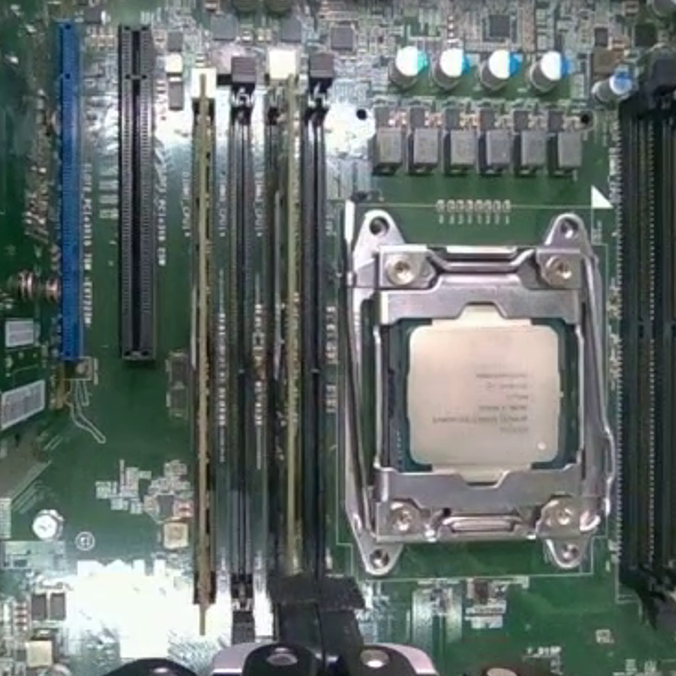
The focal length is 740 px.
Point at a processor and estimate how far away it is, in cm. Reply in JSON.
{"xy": [490, 398], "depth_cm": 20.4}
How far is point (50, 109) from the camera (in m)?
0.18
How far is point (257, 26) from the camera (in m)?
0.21
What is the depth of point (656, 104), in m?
0.20
